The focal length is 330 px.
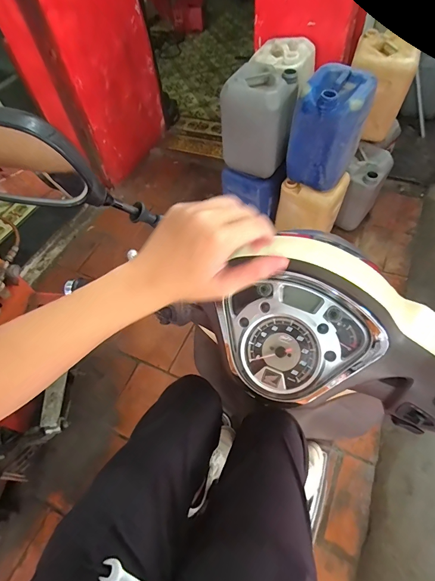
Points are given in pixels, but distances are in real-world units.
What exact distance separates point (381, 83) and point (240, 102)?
664 millimetres

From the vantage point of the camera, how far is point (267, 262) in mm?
292

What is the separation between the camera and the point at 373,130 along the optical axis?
5.407 ft

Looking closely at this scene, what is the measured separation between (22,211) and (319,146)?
5.751ft

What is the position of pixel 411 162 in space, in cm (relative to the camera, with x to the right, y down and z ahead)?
(127.2, -83.8, 218.4)

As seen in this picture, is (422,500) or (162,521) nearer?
(162,521)

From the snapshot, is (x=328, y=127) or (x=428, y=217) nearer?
(x=328, y=127)

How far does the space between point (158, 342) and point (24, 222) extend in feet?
3.881

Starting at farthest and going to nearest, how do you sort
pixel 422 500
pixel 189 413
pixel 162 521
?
1. pixel 422 500
2. pixel 189 413
3. pixel 162 521

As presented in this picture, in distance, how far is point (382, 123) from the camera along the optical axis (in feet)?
5.297

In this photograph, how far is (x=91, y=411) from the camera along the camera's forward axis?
1744mm

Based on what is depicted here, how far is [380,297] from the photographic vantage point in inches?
15.75

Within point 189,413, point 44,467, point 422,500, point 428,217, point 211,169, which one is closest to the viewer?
point 189,413

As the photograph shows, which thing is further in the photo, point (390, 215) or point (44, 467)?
point (390, 215)

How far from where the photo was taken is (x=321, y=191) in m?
1.495

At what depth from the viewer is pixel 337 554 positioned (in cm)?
108.7

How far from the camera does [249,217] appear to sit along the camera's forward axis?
0.294 metres

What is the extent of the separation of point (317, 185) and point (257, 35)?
812 millimetres

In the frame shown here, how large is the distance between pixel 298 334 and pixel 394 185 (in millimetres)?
2041

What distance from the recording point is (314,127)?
1.228 m

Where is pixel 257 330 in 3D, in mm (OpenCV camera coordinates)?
(50, 50, 417)

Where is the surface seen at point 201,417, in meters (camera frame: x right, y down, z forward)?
(-0.026, 0.212, 0.556)

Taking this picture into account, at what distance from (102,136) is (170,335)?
1.245 metres
